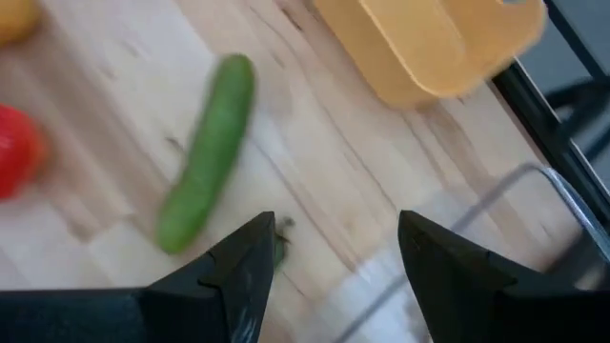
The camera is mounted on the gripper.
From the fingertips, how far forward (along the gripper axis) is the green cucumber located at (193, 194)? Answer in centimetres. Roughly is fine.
Around 11 cm to go.

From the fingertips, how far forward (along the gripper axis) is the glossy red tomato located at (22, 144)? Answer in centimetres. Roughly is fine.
Around 9 cm to go.

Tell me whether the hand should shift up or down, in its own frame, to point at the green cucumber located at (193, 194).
Move down.

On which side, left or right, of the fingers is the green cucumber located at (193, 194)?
Looks like left.

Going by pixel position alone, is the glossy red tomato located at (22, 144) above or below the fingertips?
In the image, the glossy red tomato located at (22, 144) is above the fingertips.

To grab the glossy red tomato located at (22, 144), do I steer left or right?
From what I can see, left.

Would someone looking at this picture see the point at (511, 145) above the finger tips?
Yes.

